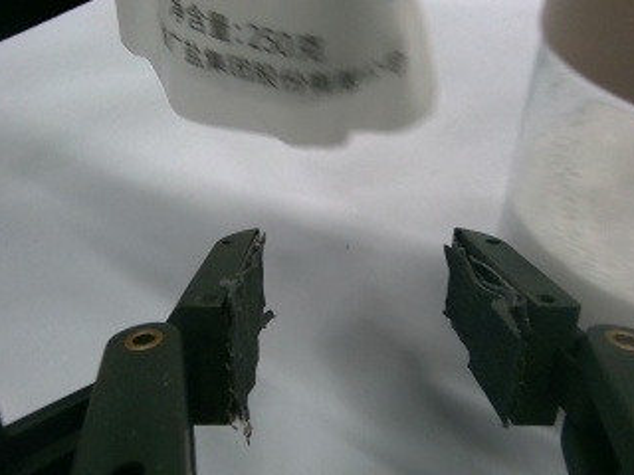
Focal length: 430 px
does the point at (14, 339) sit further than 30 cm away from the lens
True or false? false
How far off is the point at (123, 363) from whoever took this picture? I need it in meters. around 0.061 m
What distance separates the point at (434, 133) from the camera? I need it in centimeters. around 19.2 cm
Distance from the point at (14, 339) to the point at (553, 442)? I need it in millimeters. around 169 mm
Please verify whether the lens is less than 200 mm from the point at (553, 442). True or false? true
